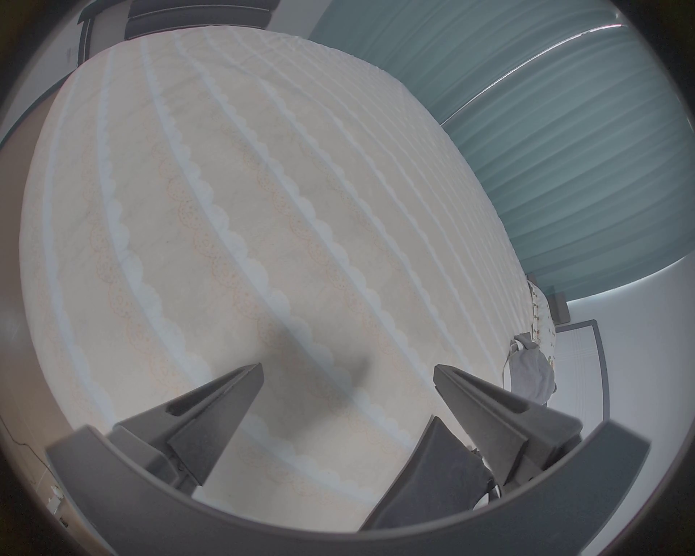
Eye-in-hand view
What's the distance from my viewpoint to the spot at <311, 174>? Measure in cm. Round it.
Close to 19 centimeters.
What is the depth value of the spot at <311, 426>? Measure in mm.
I'd estimate 126 millimeters.
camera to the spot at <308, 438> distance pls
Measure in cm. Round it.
I'd say 12 centimeters.
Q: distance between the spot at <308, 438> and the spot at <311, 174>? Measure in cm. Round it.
That's roughly 26 centimeters.
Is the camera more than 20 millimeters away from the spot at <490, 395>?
yes
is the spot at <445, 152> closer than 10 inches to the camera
no
